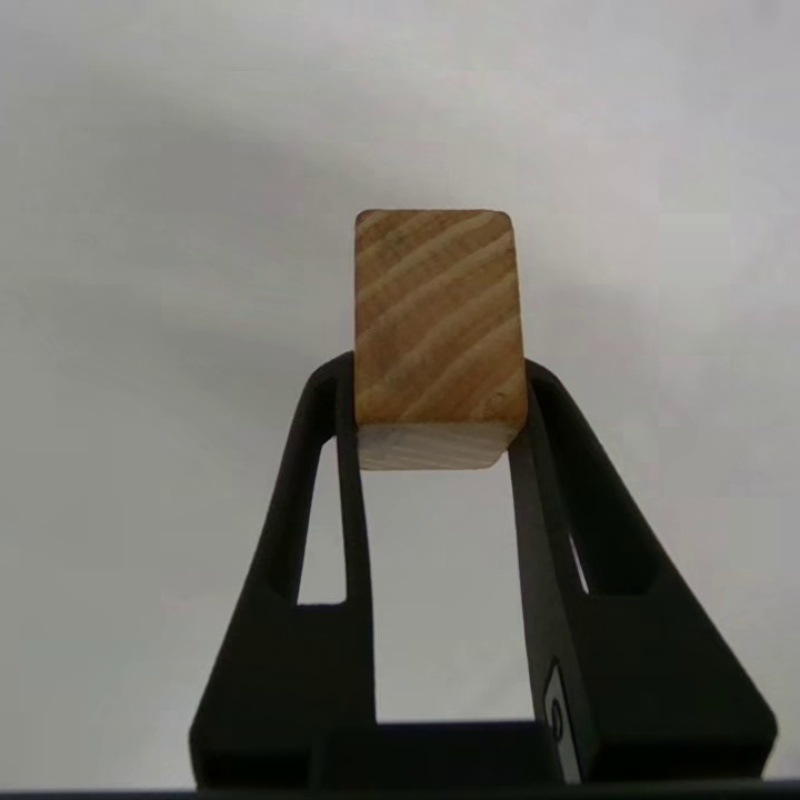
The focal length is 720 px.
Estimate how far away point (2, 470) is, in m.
0.23
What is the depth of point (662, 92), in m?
0.20
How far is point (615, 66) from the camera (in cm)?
19.6
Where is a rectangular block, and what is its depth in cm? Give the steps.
Location: (441, 376)
Opposite edges: (356, 340), (521, 340)
Span in pixels = 521 - 356 = 165 px
Actual span ≈ 2.6 cm
Depth = focal length · actual span / span in pixels = 720 · 2.6 / 165 = 11.3 cm
